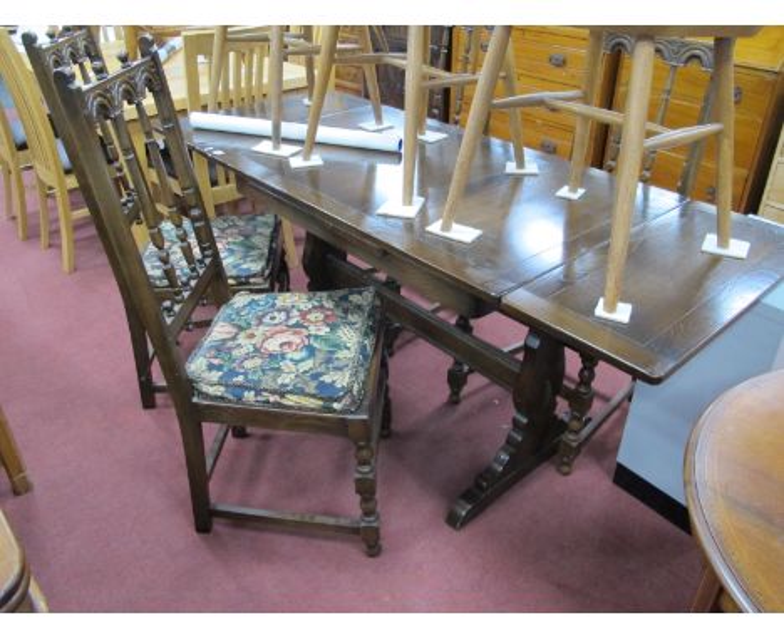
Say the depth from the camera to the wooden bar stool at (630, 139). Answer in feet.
The camera is 4.4 feet from the wooden bar stool at (630, 139).

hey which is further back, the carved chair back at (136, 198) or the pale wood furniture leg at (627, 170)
The carved chair back is farther.

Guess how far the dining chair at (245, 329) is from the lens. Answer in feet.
Around 5.9 feet.

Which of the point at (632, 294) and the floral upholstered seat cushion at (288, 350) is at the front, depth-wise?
The point at (632, 294) sits closer.

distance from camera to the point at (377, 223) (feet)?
The depth is 5.3 feet.

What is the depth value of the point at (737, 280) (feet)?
It's about 4.8 feet away.

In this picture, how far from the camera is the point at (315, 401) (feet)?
The camera is 5.3 feet from the point at (315, 401).

